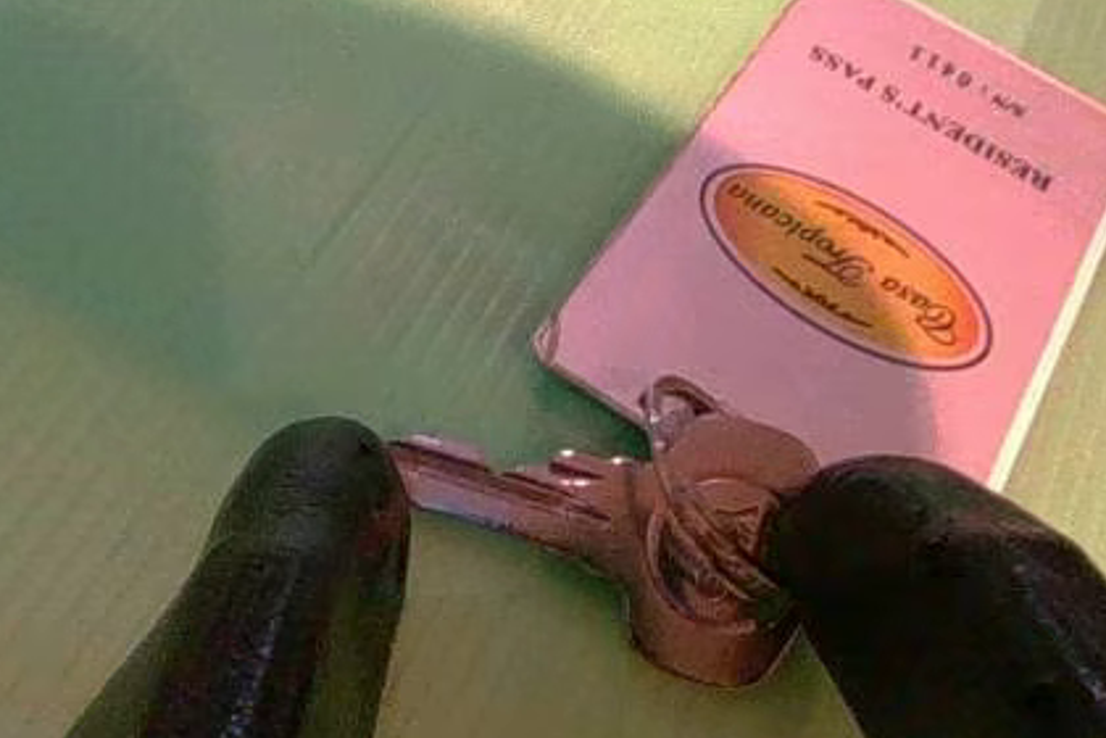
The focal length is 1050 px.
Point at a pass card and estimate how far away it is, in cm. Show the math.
Pixel: (849, 256)
Edge pixels: (679, 156), (1052, 363)
Apparent size = √((1052 − 679)² + (363 − 156)²) = 427 px
True size ≈ 5.2 cm
Depth = focal length × true size / apparent size = 1050 × 5.2 / 427 = 12.8 cm
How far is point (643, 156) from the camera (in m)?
0.131
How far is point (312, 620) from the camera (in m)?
0.069
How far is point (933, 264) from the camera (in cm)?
12.8
